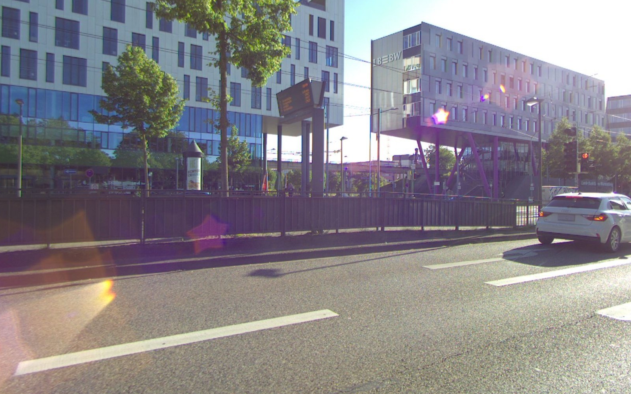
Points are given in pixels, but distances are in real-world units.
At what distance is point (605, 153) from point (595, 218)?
74228 millimetres

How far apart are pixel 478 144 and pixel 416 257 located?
72.8 meters

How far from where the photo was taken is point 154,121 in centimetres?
1799

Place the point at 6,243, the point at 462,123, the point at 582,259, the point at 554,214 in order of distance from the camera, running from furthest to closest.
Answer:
1. the point at 462,123
2. the point at 554,214
3. the point at 582,259
4. the point at 6,243

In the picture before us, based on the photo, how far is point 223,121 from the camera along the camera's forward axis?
8158mm

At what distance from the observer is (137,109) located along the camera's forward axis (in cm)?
1699

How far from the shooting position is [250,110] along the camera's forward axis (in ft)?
154

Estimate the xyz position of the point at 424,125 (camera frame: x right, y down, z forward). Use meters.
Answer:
(18.21, -11.55, 64.82)

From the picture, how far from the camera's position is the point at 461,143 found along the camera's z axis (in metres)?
78.9

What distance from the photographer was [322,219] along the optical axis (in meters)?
9.02

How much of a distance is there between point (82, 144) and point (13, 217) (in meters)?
37.1

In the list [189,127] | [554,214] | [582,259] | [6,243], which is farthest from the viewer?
[189,127]

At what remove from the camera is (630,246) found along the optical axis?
401 inches

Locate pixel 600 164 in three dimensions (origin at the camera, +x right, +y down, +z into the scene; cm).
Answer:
(4924, -547, 6803)

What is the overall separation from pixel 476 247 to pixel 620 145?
85.5 metres

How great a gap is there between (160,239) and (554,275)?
6962mm

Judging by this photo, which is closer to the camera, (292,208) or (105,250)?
(105,250)

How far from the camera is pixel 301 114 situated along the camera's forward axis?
959cm

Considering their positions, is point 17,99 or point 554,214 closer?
point 554,214

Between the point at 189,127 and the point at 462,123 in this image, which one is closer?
the point at 189,127

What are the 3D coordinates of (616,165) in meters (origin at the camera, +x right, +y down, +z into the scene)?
(57.18, -5.76, 74.95)

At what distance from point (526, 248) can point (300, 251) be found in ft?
18.2

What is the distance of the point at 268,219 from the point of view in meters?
8.24
